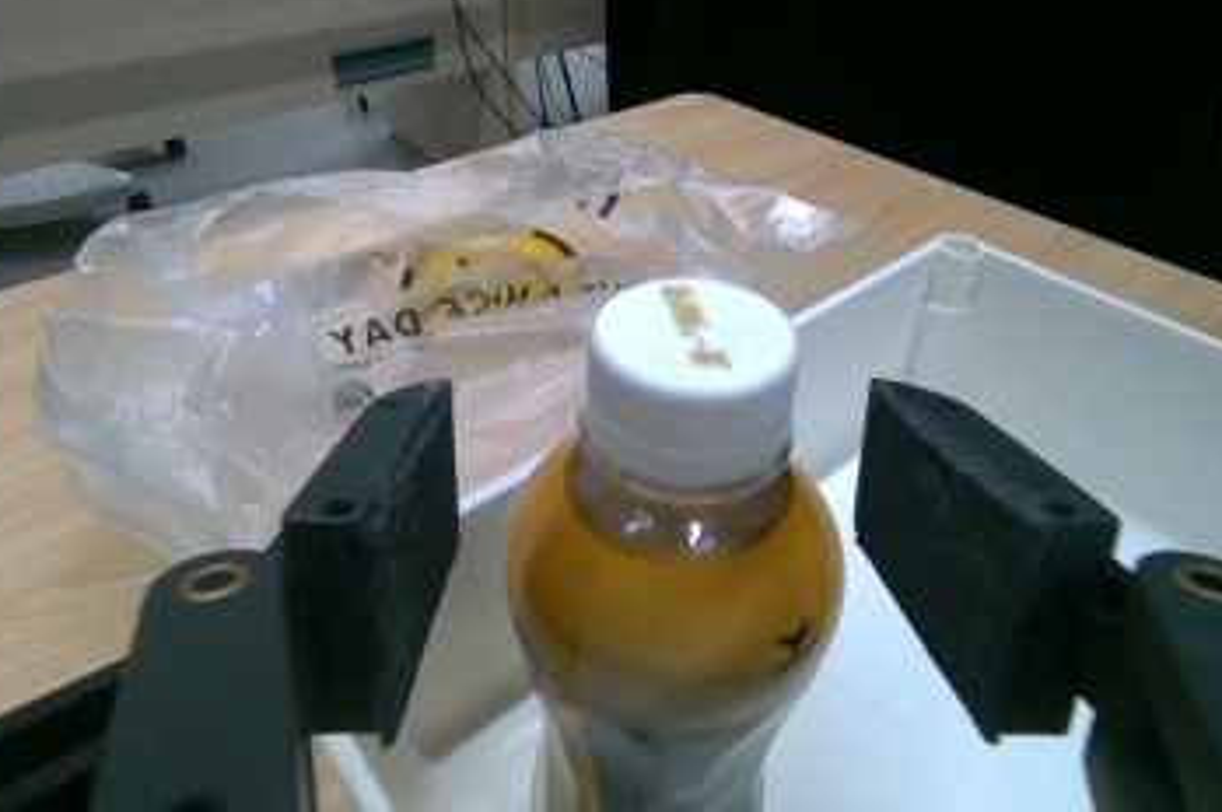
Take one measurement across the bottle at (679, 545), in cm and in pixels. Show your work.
Actual size ≈ 4.3 cm
Edges: (509, 545), (838, 545)
Size in the image = 838 − 509 = 329 px
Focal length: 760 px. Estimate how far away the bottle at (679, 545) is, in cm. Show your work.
Depth = focal length × actual size / size in the image = 760 × 4.3 / 329 = 9.9 cm
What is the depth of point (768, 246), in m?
0.342
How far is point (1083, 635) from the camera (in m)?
0.070
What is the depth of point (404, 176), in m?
0.364
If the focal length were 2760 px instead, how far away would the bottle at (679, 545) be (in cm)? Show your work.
Depth = focal length × actual size / size in the image = 2760 × 4.3 / 329 = 36.1 cm
